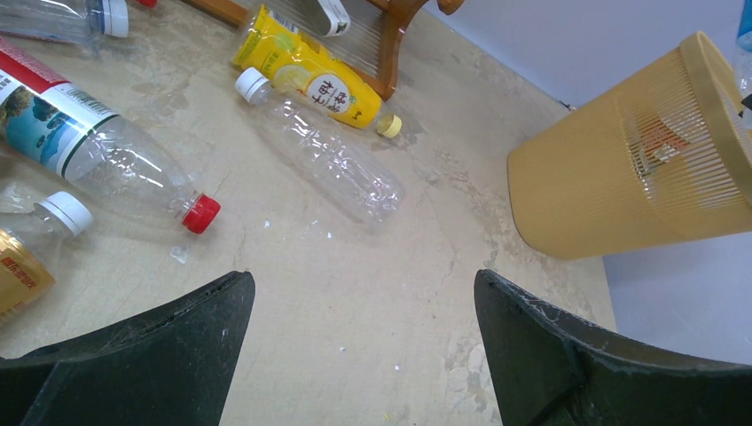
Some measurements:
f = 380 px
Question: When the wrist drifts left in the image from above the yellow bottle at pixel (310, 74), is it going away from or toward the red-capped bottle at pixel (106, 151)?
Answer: toward

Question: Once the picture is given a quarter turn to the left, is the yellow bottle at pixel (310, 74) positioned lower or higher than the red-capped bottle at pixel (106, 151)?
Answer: higher

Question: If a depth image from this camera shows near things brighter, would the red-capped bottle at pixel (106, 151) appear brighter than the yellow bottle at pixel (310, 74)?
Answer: yes

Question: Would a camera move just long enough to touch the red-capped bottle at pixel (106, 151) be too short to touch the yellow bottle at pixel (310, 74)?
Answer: yes

